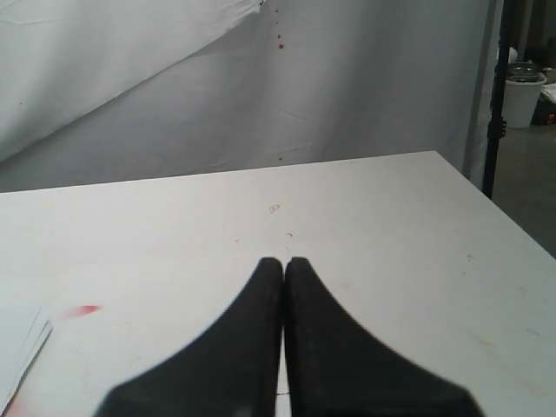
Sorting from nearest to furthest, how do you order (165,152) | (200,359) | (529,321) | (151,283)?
(200,359)
(529,321)
(151,283)
(165,152)

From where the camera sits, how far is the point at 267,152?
0.959m

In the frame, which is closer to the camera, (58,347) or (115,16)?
(58,347)

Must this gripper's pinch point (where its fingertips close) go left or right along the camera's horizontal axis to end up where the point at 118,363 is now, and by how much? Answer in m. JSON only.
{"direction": "left", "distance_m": 0.132}

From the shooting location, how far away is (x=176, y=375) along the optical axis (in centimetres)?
6.1

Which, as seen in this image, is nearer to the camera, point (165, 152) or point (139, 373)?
point (139, 373)

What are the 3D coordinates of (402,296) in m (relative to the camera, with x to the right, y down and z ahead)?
(0.118, 0.099, 0.405)

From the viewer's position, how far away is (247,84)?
88.2 centimetres

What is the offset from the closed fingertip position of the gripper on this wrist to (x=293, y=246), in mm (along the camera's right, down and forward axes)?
(16, 29, 368)

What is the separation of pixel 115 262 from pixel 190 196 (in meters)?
0.159

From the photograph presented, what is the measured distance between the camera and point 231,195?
60.4 cm

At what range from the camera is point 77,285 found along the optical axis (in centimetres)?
44.8

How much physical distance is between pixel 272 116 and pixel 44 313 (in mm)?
617

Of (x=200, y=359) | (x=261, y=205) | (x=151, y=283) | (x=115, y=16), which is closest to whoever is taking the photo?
(x=200, y=359)

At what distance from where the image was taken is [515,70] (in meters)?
2.624

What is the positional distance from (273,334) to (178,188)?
0.577 m

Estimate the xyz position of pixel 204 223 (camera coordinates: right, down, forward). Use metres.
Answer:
(-0.092, 0.041, 0.542)

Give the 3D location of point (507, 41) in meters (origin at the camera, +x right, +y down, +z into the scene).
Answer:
(0.467, -0.304, 0.877)

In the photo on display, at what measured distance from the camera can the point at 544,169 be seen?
2086 millimetres

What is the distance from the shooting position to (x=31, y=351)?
1.195 feet

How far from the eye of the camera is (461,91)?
36.95 inches

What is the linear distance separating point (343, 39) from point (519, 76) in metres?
2.184

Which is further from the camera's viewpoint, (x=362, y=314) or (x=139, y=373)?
(x=362, y=314)

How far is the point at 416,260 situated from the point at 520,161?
206.1cm

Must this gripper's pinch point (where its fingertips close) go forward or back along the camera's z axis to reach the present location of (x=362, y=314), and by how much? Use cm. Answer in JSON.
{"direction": "forward", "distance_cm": 26.6}

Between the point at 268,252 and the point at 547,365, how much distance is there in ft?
0.889

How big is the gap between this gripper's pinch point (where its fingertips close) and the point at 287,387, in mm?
236
